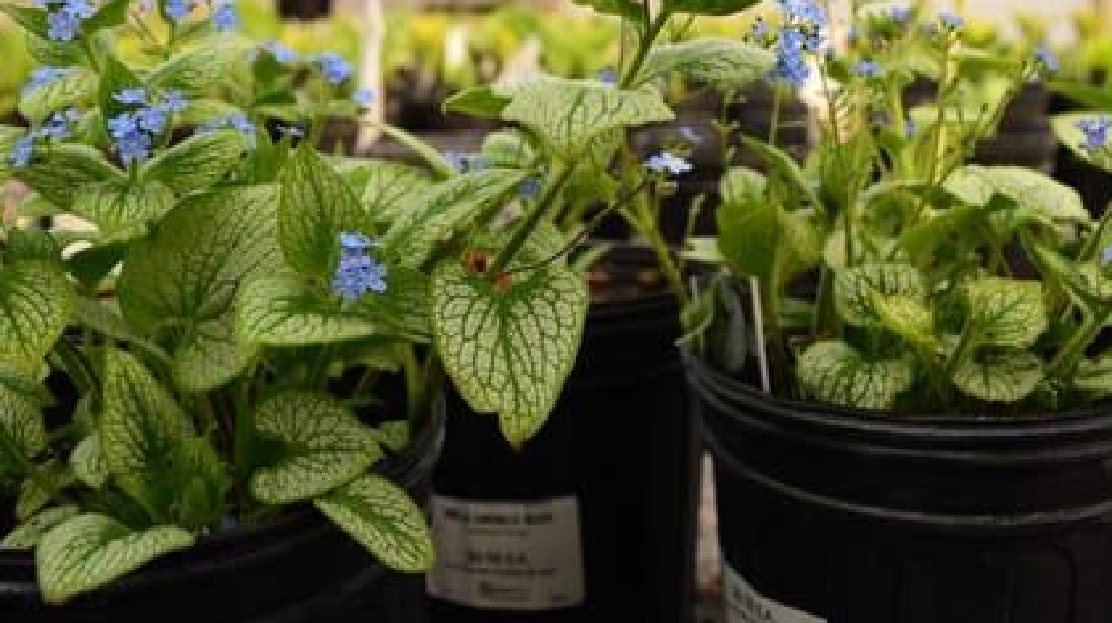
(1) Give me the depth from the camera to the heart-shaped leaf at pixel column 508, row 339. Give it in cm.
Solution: 62.0 cm
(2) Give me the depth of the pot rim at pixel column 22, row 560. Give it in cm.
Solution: 60.8 cm
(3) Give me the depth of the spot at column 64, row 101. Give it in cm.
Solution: 67.8 cm
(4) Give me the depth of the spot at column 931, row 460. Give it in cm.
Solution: 69.5 cm
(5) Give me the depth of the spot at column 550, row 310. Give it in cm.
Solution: 62.9 cm
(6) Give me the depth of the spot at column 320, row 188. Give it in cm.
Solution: 64.1 cm
